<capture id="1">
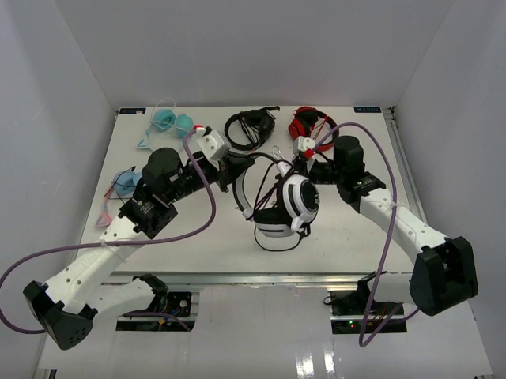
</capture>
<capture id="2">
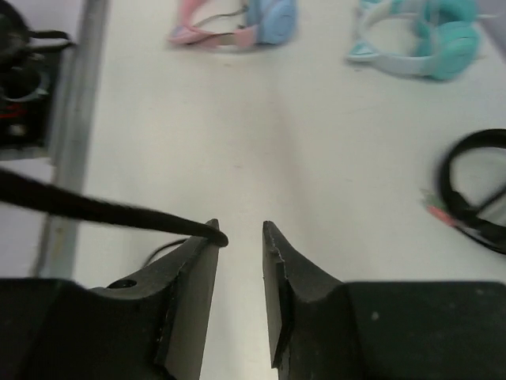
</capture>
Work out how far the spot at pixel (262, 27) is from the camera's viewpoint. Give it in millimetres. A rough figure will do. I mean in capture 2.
486 mm
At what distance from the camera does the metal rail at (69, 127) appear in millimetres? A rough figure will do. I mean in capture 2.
451 mm
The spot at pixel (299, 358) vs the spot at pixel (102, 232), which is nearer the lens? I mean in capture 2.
the spot at pixel (299, 358)
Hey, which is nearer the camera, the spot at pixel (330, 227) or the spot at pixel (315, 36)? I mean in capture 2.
the spot at pixel (330, 227)
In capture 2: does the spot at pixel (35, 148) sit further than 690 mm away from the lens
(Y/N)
N
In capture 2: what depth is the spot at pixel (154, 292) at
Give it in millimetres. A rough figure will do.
64 mm
